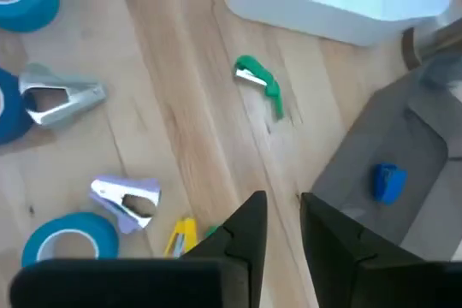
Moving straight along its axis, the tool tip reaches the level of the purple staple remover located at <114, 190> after 11.0 centimeters.
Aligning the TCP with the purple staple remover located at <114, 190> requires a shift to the left.
